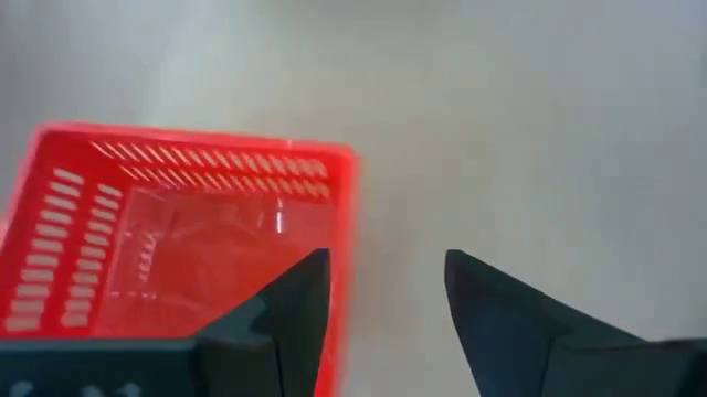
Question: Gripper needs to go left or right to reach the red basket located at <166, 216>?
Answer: left

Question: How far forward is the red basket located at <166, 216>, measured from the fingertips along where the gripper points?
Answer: 118 mm

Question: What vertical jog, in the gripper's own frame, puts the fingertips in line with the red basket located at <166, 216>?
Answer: down by 33 mm

